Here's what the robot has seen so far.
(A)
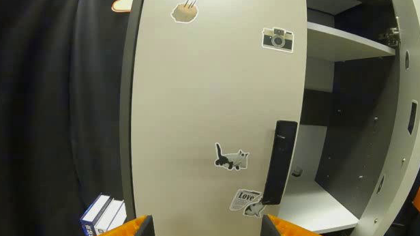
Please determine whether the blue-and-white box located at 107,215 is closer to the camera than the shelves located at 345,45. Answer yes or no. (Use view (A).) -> no
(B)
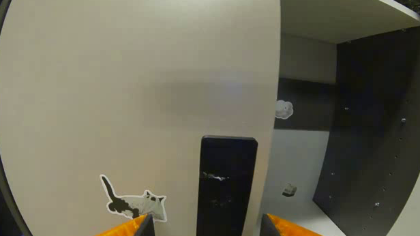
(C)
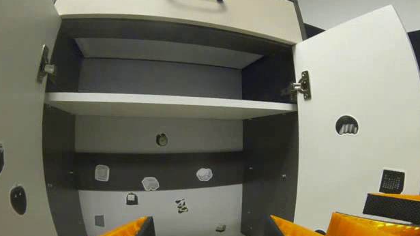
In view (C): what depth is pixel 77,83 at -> approx. 0.468 m
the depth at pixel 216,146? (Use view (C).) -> approx. 0.601 m
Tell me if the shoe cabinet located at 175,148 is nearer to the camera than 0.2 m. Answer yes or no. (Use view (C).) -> no
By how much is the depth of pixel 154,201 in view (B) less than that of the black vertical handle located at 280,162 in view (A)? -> 0.130 m
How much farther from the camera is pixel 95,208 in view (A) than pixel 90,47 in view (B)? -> 0.327 m
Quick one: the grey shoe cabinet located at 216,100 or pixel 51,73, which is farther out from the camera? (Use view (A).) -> pixel 51,73
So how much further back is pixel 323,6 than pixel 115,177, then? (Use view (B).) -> approx. 0.090 m
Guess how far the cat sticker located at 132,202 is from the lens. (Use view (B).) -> approx. 0.152 m
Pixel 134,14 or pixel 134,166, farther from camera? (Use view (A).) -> pixel 134,166
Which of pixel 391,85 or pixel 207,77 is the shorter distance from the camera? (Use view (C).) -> pixel 391,85
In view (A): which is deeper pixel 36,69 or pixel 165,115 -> pixel 36,69
